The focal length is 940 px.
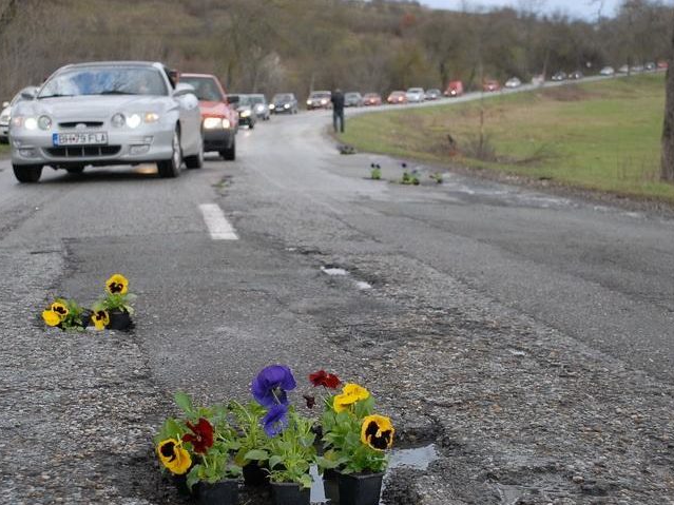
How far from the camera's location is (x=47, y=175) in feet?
47.1

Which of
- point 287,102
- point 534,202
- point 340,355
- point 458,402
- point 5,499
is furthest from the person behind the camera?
point 287,102

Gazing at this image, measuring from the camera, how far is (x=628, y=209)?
36.5 ft

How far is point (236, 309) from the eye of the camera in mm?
4651

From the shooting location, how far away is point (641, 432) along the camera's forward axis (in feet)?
9.63

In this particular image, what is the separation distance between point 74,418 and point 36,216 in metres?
5.94

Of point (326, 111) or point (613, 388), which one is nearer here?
point (613, 388)

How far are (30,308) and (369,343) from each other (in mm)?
1721

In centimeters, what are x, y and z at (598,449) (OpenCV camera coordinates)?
(78, 59, 279)

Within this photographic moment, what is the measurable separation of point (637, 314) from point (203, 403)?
256 centimetres

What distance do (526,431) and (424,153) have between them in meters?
24.3

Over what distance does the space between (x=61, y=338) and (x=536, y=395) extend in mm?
1993

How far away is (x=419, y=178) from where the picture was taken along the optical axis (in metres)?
14.9

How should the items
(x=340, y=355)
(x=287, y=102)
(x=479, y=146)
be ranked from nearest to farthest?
1. (x=340, y=355)
2. (x=479, y=146)
3. (x=287, y=102)

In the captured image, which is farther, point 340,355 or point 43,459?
point 340,355

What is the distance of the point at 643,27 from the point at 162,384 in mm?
22060

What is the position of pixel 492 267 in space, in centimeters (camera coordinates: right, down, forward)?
(101, 10, 609)

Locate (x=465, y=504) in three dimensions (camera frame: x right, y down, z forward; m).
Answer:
(0.33, 0.64, 2.39)

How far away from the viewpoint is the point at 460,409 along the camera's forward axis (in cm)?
314

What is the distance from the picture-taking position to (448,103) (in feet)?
252

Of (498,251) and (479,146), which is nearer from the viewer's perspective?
(498,251)

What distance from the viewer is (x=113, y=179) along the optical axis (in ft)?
43.1

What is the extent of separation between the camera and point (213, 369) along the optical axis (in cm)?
355
